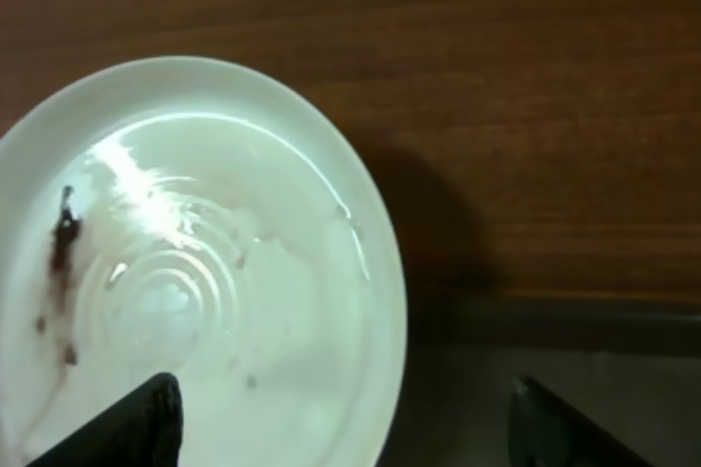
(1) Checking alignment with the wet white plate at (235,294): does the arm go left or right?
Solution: left
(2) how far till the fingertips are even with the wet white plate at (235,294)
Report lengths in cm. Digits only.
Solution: 8.6
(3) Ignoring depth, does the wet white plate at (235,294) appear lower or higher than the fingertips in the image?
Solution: higher
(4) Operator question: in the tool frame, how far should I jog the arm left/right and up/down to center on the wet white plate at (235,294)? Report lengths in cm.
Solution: 3.9 left; 3.6 down
